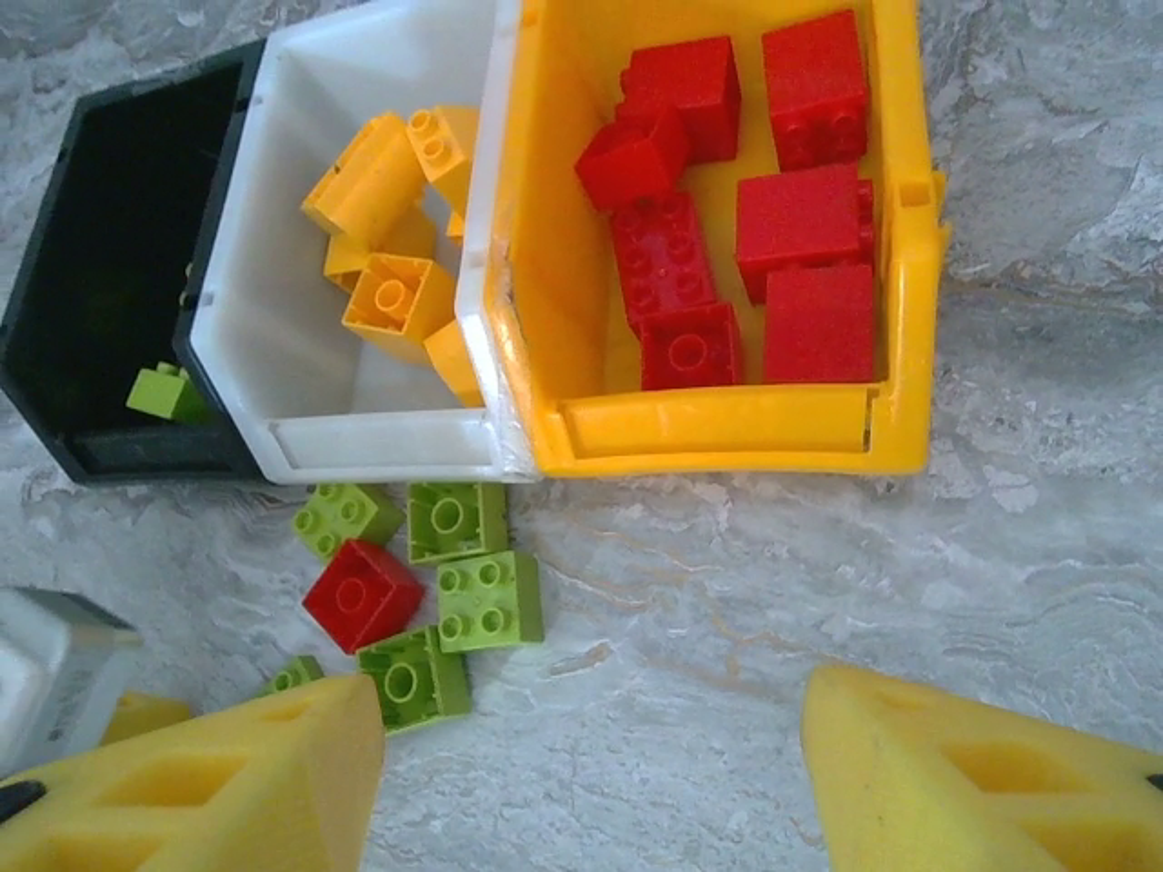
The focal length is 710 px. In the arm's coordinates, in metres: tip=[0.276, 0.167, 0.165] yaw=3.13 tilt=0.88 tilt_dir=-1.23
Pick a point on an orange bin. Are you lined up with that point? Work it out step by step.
Orange bin: at (727, 427)
Going straight down, the gripper lands at: (776, 704)
Offset right in the picture ≈ 0.000 m
Offset up in the picture ≈ 0.078 m
Picture right, in the arm's axes = (cos(yaw), sin(yaw)) = (cos(3.13), sin(3.13)) = (-1.000, 0.012)
Picture up, in the arm's axes = (-sin(yaw), cos(yaw)) = (-0.012, -1.000)
Move = offset right × picture right + offset up × picture up = 0.000 × (-1.000, 0.012) + 0.078 × (-0.012, -1.000) = (-0.001, -0.078) m
New position = tip + move = (0.276, 0.167) + (-0.001, -0.078) = (0.275, 0.089) m
Distance to move = √((-0.001)² + (-0.078)²) = 0.078 m
Lined up (within 0.02 m)? 0.078 ≥ 0.02, so no
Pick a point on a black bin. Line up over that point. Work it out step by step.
Black bin: at (128, 220)
Going straight down, the gripper lands at: (776, 704)
Offset right in the picture ≈ -0.281 m
Offset up in the picture ≈ 0.229 m
Picture right, in the arm's axes = (cos(yaw), sin(yaw)) = (cos(3.13), sin(3.13)) = (-1.000, 0.012)
Picture up, in the arm's axes = (-sin(yaw), cos(yaw)) = (-0.012, -1.000)
Move = offset right × picture right + offset up × picture up = -0.281 × (-1.000, 0.012) + 0.229 × (-0.012, -1.000) = (0.278, -0.232) m
New position = tip + move = (0.276, 0.167) + (0.278, -0.232) = (0.554, -0.065) m
Distance to move = √(0.278² + (-0.232)²) = 0.362 m
Lined up to begin with (within 0.02 m)? 0.362 ≥ 0.02, so no
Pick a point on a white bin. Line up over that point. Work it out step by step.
White bin: at (391, 447)
Going straight down, the gripper lands at: (776, 704)
Offset right in the picture ≈ -0.121 m
Offset up in the picture ≈ 0.090 m
Picture right, in the arm's axes = (cos(yaw), sin(yaw)) = (cos(3.13), sin(3.13)) = (-1.000, 0.012)
Picture up, in the arm's axes = (-sin(yaw), cos(yaw)) = (-0.012, -1.000)
Move = offset right × picture right + offset up × picture up = -0.121 × (-1.000, 0.012) + 0.090 × (-0.012, -1.000) = (0.120, -0.091) m
New position = tip + move = (0.276, 0.167) + (0.120, -0.091) = (0.396, 0.076) m
Distance to move = √(0.120² + (-0.091)²) = 0.151 m
Lined up to begin with (within 0.02 m)? 0.151 ≥ 0.02, so no
